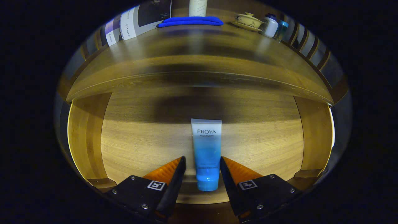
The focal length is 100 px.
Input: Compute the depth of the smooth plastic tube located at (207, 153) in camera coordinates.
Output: 140 mm.
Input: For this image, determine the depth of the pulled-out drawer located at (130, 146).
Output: 151 mm.
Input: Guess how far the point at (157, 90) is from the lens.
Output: 181 mm.
